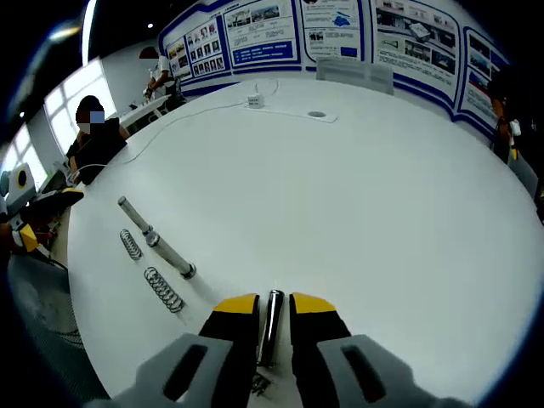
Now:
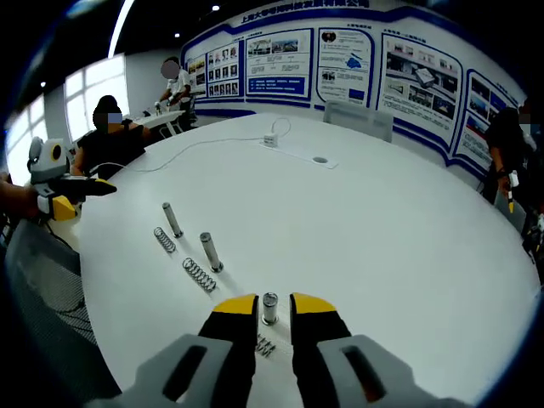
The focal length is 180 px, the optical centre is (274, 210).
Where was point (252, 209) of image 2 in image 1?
[231, 184]
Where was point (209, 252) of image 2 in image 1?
[163, 257]
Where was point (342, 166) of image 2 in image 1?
[344, 119]
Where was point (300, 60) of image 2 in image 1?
[284, 25]
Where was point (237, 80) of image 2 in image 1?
[221, 54]
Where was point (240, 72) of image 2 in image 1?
[223, 46]
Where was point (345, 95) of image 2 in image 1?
[337, 53]
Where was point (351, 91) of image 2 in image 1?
[343, 49]
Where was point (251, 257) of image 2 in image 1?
[228, 253]
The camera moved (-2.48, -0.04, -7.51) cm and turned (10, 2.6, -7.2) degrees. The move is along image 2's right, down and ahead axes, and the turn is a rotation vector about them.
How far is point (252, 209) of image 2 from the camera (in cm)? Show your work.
In image 1: (231, 184)
Lens distortion: small
With the camera's turn undone = (231, 184) rotated by (-10, -2.6, 7.2) degrees = (225, 210)
Shift in x = 225 - 252 = -27 px
Pixels from centre = 225 - 274 = -49 px
Depth = (focal length * move right - pixels from centre * move ahead) / shift = (180 * (-2.48) - (-49) * (-7.51)) / (-27) = (-446.4 - 367.99) / (-27) = -814.39 / (-27) = 30.2 cm
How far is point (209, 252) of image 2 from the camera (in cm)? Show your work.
In image 1: (163, 257)
Lens distortion: too large to triangulate
Depth ~ 17.8 cm
